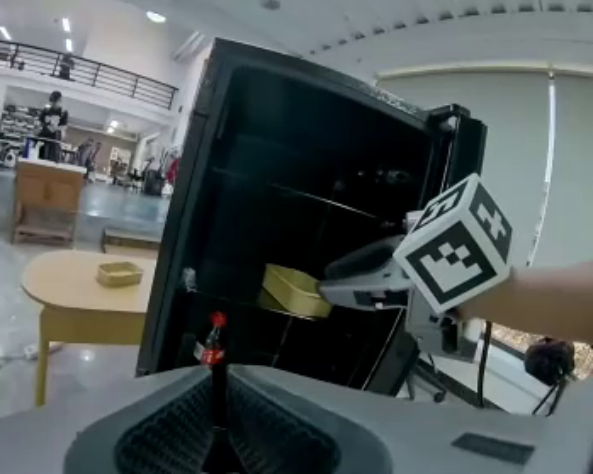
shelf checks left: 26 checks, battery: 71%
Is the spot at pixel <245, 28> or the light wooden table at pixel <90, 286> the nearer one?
The light wooden table at pixel <90, 286> is the nearer one.
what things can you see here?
there's an open dark cabinet with shelves, a bottle with a red top, two yellowish baskets, a table, a hand-held gripper with a marker cube, someone's arm and a few people in the background.
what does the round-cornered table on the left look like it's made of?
light-coloured wood
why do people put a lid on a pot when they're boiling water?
it keeps the heat in so the water boils faster.
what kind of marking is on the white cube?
it has blocky black and white square patterns, like tracking markers.
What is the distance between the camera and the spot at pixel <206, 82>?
It's roughly 11.1 inches from the lens.
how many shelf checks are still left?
there are 26 shelf checks left.
